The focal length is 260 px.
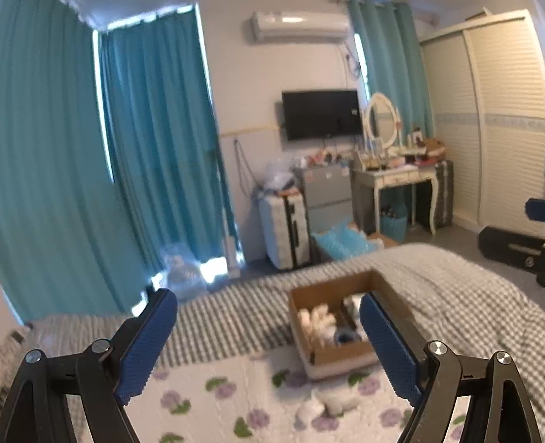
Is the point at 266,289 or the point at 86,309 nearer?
the point at 266,289

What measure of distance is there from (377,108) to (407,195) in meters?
0.935

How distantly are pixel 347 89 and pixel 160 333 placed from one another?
8.040 feet

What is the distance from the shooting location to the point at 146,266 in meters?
2.157

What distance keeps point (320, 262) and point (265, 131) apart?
1160mm

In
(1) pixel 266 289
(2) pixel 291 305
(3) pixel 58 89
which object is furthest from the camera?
(3) pixel 58 89

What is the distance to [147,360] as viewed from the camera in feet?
0.256

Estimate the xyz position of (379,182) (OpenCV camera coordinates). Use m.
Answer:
(0.864, -0.312, 1.980)

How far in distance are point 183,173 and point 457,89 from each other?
2.744 meters

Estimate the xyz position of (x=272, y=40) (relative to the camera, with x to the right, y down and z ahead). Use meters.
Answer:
(0.015, -1.582, 1.895)

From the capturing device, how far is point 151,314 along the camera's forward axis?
8.8 centimetres

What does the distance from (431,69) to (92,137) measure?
3.250 m

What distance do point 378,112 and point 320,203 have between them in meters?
1.119

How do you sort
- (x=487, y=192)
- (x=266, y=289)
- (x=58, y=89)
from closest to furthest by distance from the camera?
(x=266, y=289), (x=58, y=89), (x=487, y=192)

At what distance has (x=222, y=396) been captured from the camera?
1.398 ft

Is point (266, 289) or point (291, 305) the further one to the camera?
point (266, 289)

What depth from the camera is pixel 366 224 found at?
2.321 meters

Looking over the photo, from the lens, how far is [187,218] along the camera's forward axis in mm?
2206

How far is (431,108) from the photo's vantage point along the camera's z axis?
2.303 meters

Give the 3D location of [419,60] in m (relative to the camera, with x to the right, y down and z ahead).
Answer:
(1.586, -1.725, 2.099)

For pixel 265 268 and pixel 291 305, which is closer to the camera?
pixel 291 305

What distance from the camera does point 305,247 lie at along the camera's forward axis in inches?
79.49

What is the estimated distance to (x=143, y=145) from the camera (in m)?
1.960
